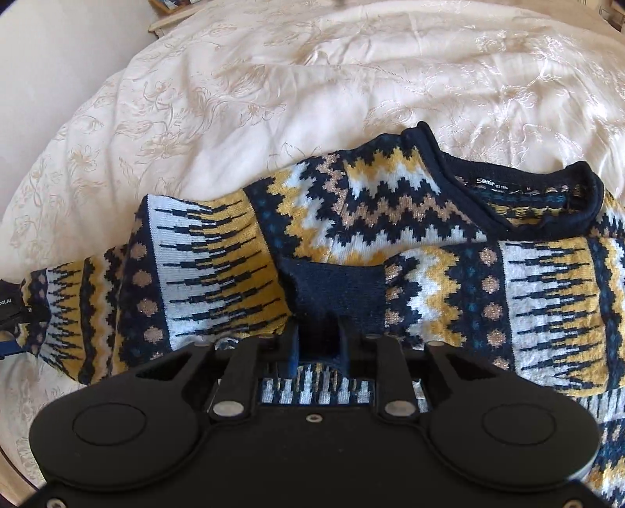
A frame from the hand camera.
Question: From the camera's point of view, is the spot at (316, 33) or the spot at (159, 174) farther away?
Answer: The spot at (316, 33) is the farther one.

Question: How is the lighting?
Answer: Bright and fairly even

Question: What's the depth to the sweater at (390, 203)? Measure in mm.
Answer: Approximately 193 millimeters.

Question: Say how far the spot at (250, 34) is from the sweater at (390, 203). Measure in mm.
Answer: It's about 445 millimeters.

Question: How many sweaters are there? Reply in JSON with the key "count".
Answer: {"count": 1}

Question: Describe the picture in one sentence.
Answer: A patterned knit sweater in navy, yellow and white lies on a cream-colored bedspread, with a black gripper in the foreground.

